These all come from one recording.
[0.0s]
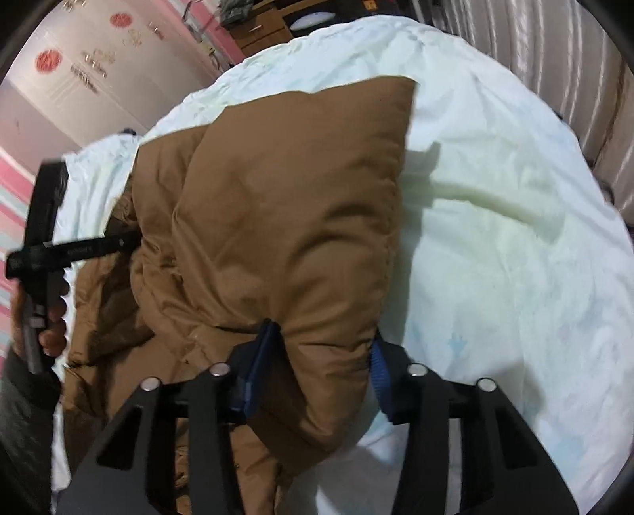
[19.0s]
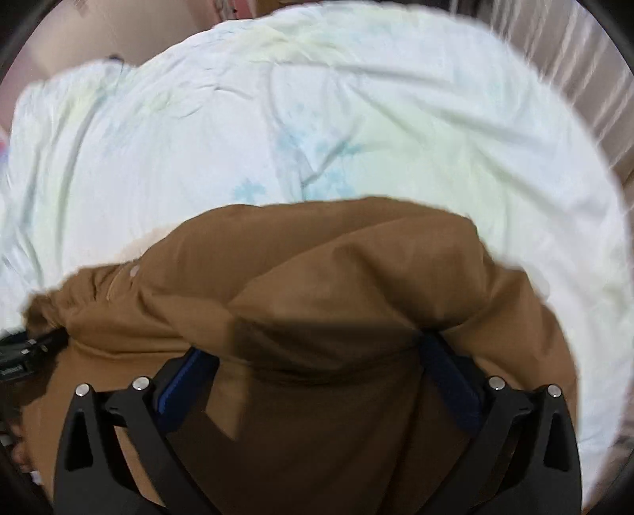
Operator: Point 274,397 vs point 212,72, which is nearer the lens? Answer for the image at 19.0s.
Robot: Point 274,397
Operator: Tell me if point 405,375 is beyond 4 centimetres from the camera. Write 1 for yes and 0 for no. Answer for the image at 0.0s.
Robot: 1
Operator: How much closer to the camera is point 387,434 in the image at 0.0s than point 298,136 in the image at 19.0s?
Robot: 11.3 centimetres
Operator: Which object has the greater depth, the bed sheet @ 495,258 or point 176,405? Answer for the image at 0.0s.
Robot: The bed sheet @ 495,258
